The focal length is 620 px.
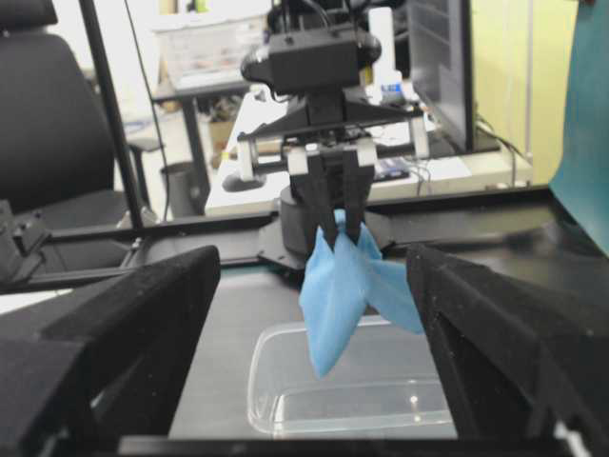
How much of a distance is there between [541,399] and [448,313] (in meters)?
0.041

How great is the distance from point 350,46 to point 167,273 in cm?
36.0

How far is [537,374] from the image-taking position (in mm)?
82

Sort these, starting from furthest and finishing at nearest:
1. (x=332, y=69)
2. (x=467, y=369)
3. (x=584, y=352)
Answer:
(x=332, y=69) → (x=467, y=369) → (x=584, y=352)

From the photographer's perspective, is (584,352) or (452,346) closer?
(584,352)

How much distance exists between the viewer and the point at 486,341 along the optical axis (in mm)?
101

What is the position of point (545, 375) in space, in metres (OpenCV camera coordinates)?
(0.032, 0.018, 0.081)

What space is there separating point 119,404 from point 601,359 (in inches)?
3.38

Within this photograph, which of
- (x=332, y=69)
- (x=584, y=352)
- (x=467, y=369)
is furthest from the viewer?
(x=332, y=69)

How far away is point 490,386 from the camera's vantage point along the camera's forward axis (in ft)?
0.398

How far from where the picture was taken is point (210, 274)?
0.485 ft

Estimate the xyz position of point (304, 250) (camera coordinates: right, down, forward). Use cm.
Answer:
(0.4, 1.7, 76.6)

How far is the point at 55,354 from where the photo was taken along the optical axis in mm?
83

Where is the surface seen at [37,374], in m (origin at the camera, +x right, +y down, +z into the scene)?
(-0.034, 0.018, 0.081)

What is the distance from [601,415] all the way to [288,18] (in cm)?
49.1

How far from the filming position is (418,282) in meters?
0.144

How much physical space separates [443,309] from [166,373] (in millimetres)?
58

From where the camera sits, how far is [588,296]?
66.0 centimetres

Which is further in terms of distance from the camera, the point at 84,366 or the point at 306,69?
the point at 306,69

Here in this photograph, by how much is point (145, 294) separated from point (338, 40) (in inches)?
14.80

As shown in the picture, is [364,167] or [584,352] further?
[364,167]

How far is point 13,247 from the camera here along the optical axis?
30.74 inches

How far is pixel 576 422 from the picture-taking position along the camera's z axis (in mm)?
78
